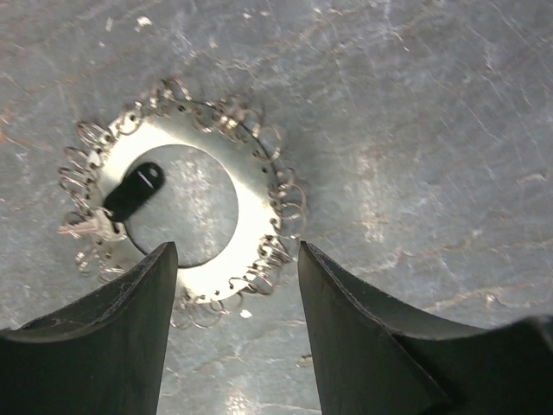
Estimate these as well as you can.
Distance from the fingertips to the black-headed key: 0.13 m.
